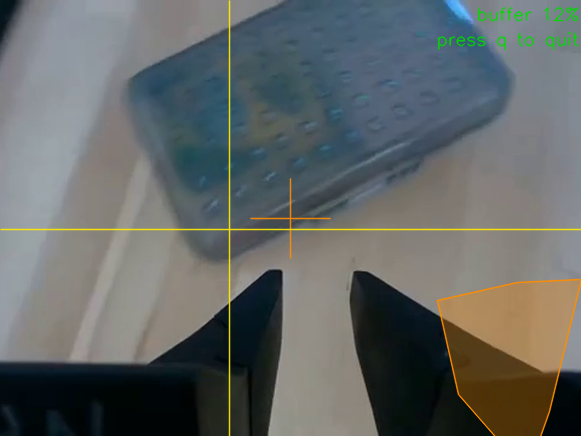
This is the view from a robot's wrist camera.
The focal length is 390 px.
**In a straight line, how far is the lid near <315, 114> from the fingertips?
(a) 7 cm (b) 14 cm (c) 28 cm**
(b)

